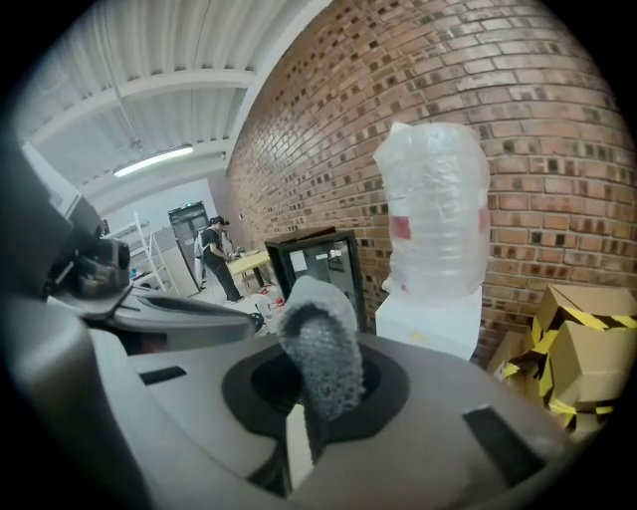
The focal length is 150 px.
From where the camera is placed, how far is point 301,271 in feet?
2.508

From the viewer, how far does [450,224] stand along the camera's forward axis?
0.256 metres

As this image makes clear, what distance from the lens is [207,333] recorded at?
193 millimetres

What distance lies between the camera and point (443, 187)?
237 millimetres

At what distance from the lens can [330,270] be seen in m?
0.779

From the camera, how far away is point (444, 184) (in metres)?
0.234
